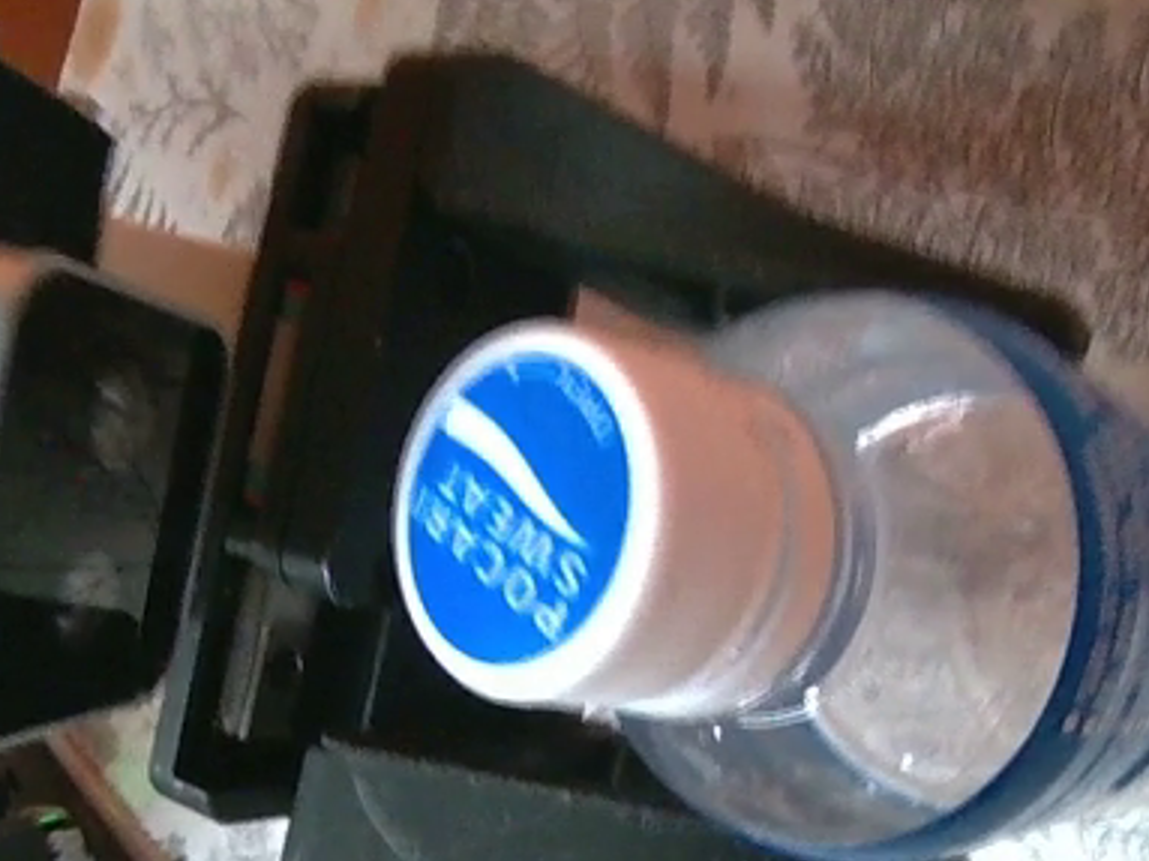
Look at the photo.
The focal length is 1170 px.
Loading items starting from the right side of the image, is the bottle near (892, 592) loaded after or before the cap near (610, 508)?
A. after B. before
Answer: B.
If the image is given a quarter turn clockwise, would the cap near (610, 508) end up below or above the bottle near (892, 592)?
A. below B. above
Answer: B.
